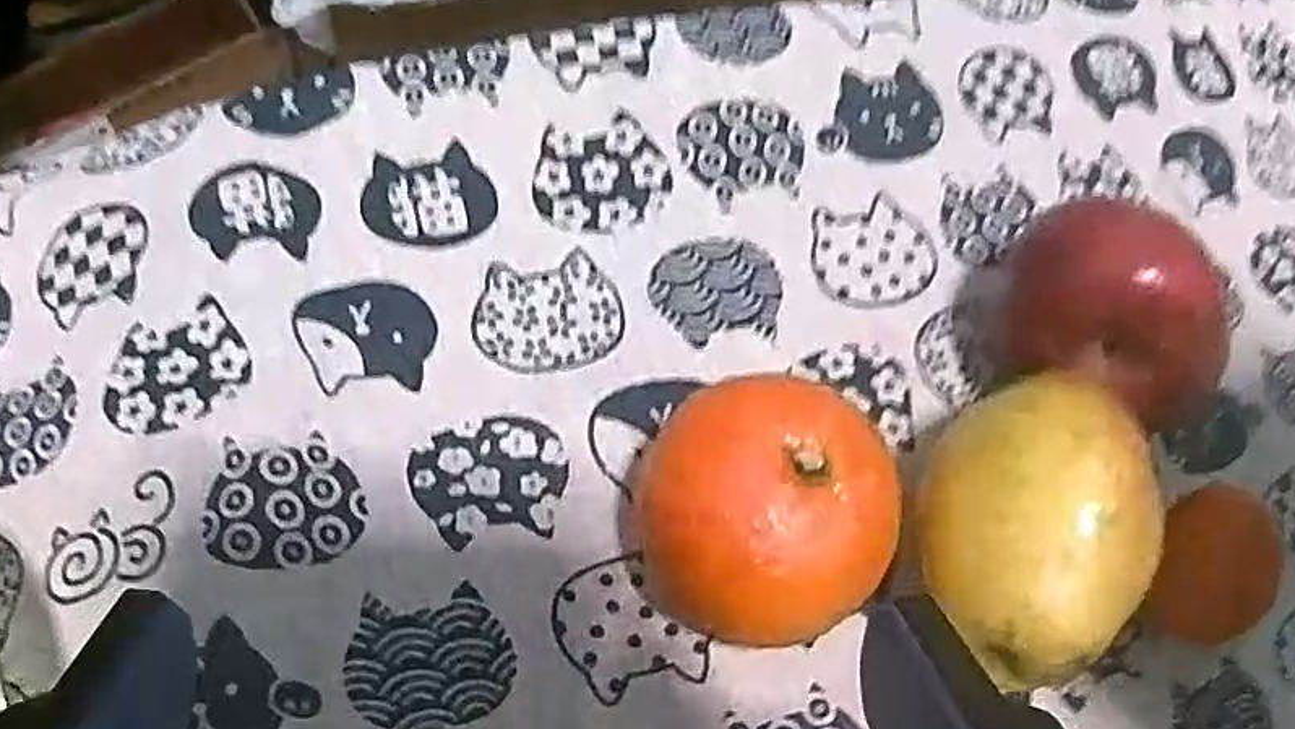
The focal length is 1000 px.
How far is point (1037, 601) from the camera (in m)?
0.187
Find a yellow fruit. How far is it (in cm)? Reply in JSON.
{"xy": [1037, 515], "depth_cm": 19.2}
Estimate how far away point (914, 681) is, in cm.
9.6
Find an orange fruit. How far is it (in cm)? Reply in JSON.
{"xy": [768, 486], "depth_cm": 20.3}
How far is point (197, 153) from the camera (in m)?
0.280
